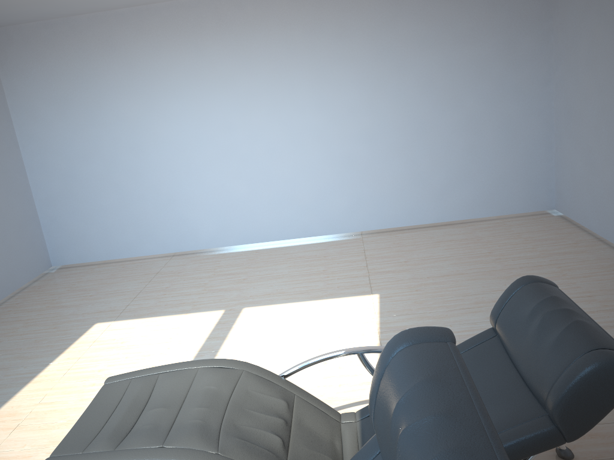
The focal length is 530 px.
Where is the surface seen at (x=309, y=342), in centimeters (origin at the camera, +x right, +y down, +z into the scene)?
(2, 84, 399)

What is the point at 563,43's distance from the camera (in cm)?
557

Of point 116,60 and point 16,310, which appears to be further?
point 116,60

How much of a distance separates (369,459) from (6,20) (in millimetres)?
6205

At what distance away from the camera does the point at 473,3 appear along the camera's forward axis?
5761mm

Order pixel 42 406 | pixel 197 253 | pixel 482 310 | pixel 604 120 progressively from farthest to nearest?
pixel 197 253 → pixel 604 120 → pixel 482 310 → pixel 42 406

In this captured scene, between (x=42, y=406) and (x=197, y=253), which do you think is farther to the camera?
(x=197, y=253)

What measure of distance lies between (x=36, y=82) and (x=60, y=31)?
670 millimetres

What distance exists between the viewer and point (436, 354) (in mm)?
1174

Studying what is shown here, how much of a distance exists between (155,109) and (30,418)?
12.6ft

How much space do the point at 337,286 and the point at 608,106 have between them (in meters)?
2.95

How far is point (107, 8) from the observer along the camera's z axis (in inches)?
230

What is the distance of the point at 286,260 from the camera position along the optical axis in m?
5.95

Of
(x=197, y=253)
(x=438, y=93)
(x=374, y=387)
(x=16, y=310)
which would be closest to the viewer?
(x=374, y=387)

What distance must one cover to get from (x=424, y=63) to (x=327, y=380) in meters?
3.97

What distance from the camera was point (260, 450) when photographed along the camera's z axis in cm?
196

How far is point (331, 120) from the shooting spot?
617 centimetres

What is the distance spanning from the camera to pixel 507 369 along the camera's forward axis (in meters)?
2.06

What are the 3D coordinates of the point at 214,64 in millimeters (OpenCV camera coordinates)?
(-1050, -1892, 6067)

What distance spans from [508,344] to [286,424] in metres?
0.96

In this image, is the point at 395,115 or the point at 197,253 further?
the point at 197,253

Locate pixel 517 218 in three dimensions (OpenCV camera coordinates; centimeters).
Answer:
(250, -14, 632)

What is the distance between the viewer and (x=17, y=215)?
6.25 metres
